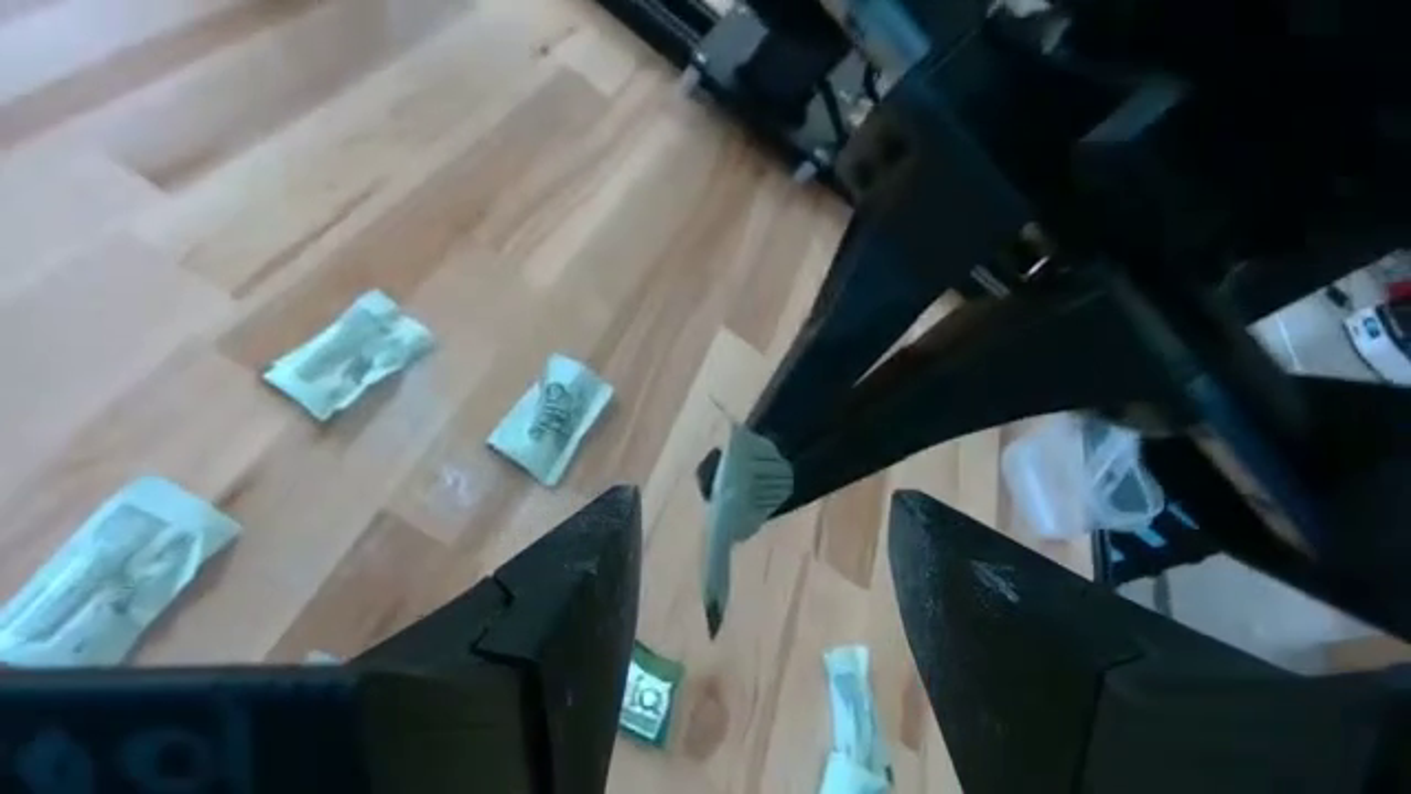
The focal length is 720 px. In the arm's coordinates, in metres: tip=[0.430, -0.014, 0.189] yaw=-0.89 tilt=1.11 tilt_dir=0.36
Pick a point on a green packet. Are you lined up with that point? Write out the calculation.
Green packet: pixel (653, 673)
Where the gripper would land if lowered straight down: (445, 761)
Error right in the image ≈ 0.071 m
Error up in the image ≈ 0.038 m
Image right, in the arm's axes = (cos(yaw), sin(yaw)) = (cos(-0.89), sin(-0.89)) = (0.629, -0.777)
Image up, in the arm's axes = (-sin(yaw), cos(yaw)) = (0.777, 0.629)
Move = error right × image right + error up × image up = 0.071 × (0.629, -0.777) + 0.038 × (0.777, 0.629) = (0.074, -0.031) m
New position = tip + move = (0.430, -0.014) + (0.074, -0.031) = (0.504, -0.045) m
Distance to move = √(0.074² + (-0.031)²) = 0.080 m
Lined up (within 0.02 m)? 0.080 ≥ 0.02, so no
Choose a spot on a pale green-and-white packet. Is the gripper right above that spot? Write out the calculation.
Pale green-and-white packet: pixel (375, 340)
Where the gripper would land if lowered straight down: (445, 761)
Error right in the image ≈ -0.065 m
Error up in the image ≈ 0.147 m
Image right, in the arm's axes = (cos(yaw), sin(yaw)) = (cos(-0.89), sin(-0.89)) = (0.629, -0.777)
Image up, in the arm's axes = (-sin(yaw), cos(yaw)) = (0.777, 0.629)
Move = error right × image right + error up × image up = -0.065 × (0.629, -0.777) + 0.147 × (0.777, 0.629) = (0.073, 0.143) m
New position = tip + move = (0.430, -0.014) + (0.073, 0.143) = (0.503, 0.129) m
Distance to move = √(0.073² + 0.143²) = 0.161 m
Lined up (within 0.02 m)? 0.161 ≥ 0.02, so no
